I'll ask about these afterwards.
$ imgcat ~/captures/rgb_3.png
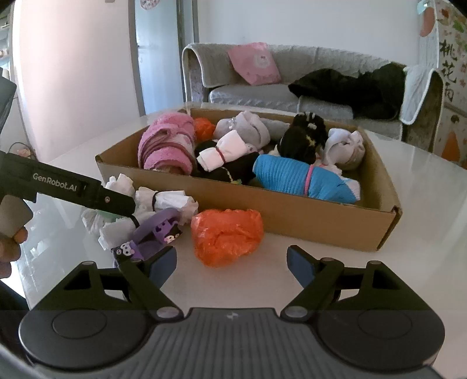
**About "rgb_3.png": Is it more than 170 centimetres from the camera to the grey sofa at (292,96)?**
No

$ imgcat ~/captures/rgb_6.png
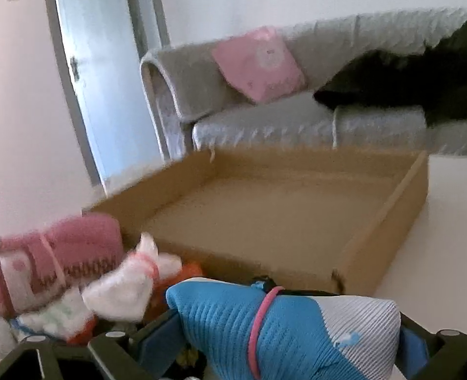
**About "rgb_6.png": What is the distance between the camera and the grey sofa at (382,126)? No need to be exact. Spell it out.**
One hundred five centimetres

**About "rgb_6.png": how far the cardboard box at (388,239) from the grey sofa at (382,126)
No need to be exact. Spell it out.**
Ninety centimetres

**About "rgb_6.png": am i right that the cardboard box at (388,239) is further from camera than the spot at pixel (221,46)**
No

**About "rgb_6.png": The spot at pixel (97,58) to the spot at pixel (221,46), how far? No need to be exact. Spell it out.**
One hundred sixteen centimetres

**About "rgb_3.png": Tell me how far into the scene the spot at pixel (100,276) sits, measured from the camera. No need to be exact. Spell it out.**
Seven centimetres

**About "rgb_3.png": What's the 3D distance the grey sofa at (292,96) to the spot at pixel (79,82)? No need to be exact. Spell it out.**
One hundred thirty-eight centimetres

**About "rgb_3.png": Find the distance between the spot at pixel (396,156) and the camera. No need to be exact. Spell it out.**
Thirty-two centimetres

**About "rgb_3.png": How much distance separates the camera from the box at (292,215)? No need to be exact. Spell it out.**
Sixteen centimetres

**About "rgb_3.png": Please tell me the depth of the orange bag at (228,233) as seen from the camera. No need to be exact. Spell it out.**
Fourteen centimetres

